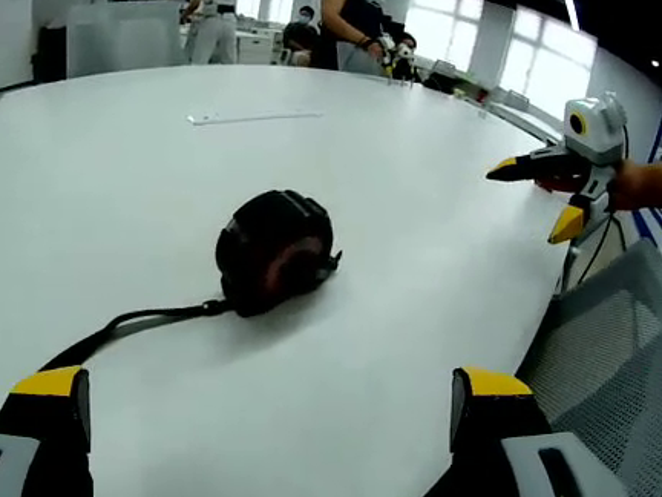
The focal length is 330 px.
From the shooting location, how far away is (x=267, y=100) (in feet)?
2.37

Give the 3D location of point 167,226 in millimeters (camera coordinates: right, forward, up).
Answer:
(-163, 295, 21)

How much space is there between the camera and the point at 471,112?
1.46 meters

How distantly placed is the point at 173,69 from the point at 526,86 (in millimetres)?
5752

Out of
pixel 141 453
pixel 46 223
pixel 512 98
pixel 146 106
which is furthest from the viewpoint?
pixel 512 98

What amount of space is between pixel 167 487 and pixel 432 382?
207 mm

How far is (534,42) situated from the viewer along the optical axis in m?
3.93

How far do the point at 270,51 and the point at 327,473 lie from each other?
405.6 centimetres

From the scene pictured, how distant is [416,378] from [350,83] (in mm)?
1197

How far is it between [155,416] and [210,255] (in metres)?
0.16

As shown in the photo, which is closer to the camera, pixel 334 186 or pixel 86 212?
pixel 86 212

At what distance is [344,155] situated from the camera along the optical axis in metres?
0.54

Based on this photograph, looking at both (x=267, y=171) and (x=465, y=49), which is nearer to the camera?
(x=267, y=171)

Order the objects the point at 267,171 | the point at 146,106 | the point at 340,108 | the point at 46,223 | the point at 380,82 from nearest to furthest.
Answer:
1. the point at 46,223
2. the point at 267,171
3. the point at 146,106
4. the point at 340,108
5. the point at 380,82

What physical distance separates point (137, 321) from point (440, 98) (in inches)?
68.99

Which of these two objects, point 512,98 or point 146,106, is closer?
point 146,106

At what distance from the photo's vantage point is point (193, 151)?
431 mm

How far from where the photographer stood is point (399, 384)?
0.773 ft

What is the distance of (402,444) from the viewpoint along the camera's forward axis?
19.7 cm

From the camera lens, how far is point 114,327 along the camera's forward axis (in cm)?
18.7

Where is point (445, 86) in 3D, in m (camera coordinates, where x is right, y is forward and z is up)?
(0.799, 1.879, 1.050)

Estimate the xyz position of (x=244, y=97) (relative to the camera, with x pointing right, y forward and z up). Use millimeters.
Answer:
(-205, 708, 369)

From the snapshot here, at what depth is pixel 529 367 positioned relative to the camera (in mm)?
270
